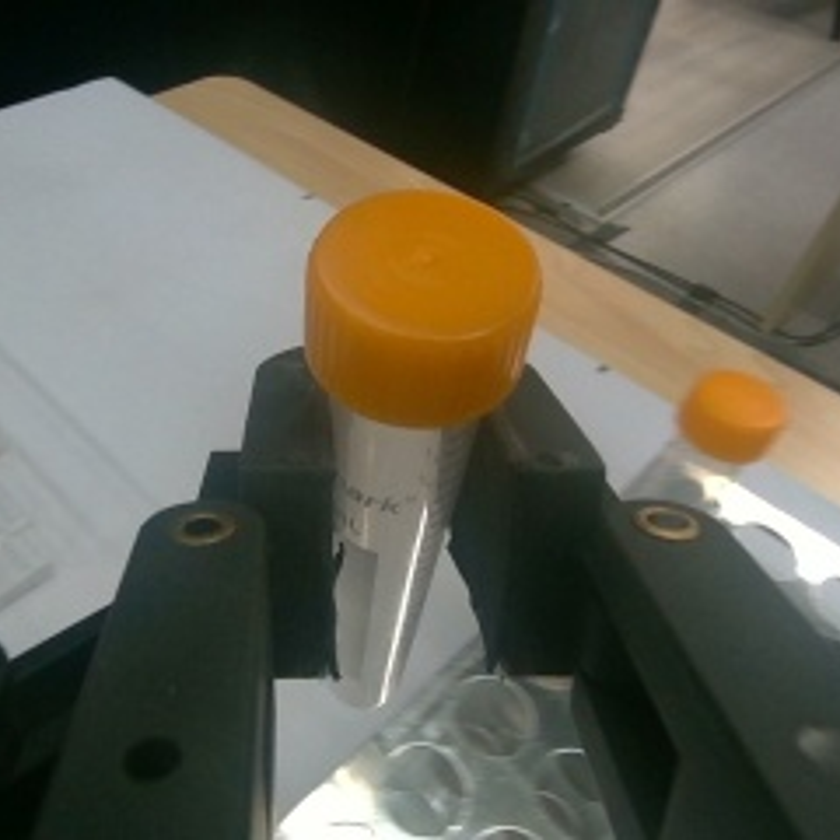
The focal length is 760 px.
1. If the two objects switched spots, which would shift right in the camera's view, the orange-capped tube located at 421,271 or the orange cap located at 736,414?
the orange-capped tube
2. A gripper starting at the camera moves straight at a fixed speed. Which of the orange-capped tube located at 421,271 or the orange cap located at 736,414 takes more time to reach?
the orange cap
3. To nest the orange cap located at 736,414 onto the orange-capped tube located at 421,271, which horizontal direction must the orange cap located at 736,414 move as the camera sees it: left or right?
left
